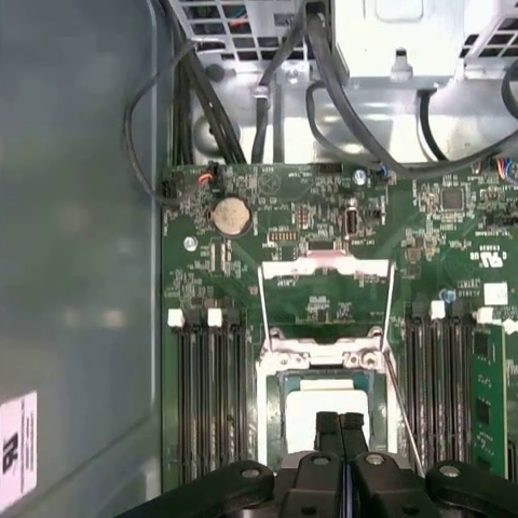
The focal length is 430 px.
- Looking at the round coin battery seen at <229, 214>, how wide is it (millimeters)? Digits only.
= 24
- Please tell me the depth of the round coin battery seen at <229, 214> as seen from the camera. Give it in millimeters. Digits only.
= 232
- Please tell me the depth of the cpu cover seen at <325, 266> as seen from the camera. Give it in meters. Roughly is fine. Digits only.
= 0.23
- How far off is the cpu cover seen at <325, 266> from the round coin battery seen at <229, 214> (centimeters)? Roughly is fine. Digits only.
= 6
